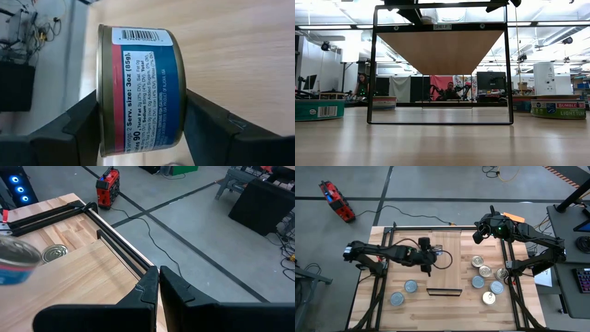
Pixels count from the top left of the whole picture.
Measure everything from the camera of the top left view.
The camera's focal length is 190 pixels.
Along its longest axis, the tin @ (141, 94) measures 6 centimeters.
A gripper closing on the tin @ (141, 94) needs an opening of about 4 centimeters.
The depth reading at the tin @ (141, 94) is 8 centimeters.
